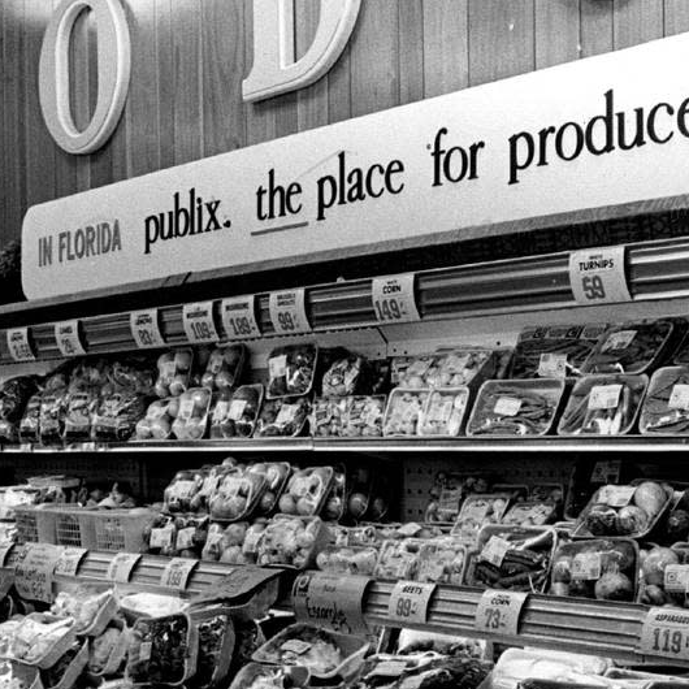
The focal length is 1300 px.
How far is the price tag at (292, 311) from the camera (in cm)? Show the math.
Edge pixels: (285, 289), (292, 335)
Actual size ≈ 13.7 cm
Apparent size = √((292 - 285)² + (335 - 289)²) = 47 px
Distance = focal length · actual size / apparent size = 1300 · 13.7 / 47 = 378.9 cm
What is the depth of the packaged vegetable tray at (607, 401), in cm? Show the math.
Edge pixels: (557, 434), (647, 377)
Actual size ≈ 25.5 cm
Apparent size = √((647 - 557)² + (434 - 377)²) = 107 px
Distance = focal length · actual size / apparent size = 1300 · 25.5 / 107 = 309.8 cm
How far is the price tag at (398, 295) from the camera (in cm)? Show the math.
Edge pixels: (391, 275), (397, 323)
Actual size ≈ 13.5 cm
Apparent size = √((397 - 391)² + (323 - 275)²) = 48 px
Distance = focal length · actual size / apparent size = 1300 · 13.5 / 48 = 365.6 cm
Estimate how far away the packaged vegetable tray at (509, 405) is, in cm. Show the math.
Edge pixels: (472, 408), (561, 408)
Actual size ≈ 22.8 cm
Apparent size = 561 - 472 = 89 px
Distance = focal length · actual size / apparent size = 1300 · 22.8 / 89 = 333.0 cm
